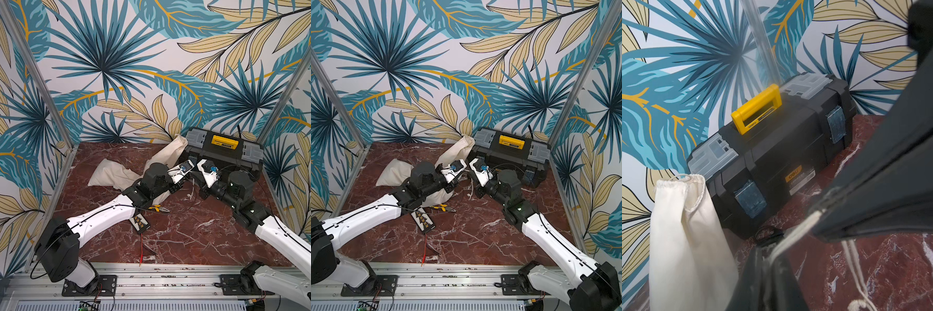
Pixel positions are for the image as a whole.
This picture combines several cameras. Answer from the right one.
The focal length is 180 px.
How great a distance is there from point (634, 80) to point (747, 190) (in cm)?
34.8

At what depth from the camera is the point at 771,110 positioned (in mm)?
422

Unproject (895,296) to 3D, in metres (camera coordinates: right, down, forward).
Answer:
(0.179, 0.202, 0.282)

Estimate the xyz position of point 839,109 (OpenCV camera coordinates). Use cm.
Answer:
(14.2, -9.9, 41.6)

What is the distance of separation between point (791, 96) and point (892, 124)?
0.395 metres

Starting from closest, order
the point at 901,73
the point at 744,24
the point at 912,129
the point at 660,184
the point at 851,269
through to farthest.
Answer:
the point at 912,129
the point at 660,184
the point at 851,269
the point at 901,73
the point at 744,24

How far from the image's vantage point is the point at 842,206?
2.67 inches

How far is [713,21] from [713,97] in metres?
0.205

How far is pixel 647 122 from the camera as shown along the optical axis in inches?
15.93

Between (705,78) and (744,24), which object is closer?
(705,78)

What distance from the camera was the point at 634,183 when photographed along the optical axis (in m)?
0.397

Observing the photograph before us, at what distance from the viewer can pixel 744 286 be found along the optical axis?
0.066m

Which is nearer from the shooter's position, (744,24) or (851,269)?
(851,269)

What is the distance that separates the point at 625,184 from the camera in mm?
383

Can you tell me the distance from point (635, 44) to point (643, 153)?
0.757ft

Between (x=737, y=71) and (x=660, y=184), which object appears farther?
(x=737, y=71)

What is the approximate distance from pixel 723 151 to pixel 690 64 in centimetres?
27.9

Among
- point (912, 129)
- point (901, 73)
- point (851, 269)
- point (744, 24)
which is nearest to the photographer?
point (912, 129)

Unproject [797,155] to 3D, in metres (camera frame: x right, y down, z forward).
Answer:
(0.043, 0.001, 0.398)

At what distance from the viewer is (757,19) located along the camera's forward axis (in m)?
0.600

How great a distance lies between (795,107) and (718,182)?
226mm

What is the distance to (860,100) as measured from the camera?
63.1 cm

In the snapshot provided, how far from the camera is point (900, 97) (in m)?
0.065
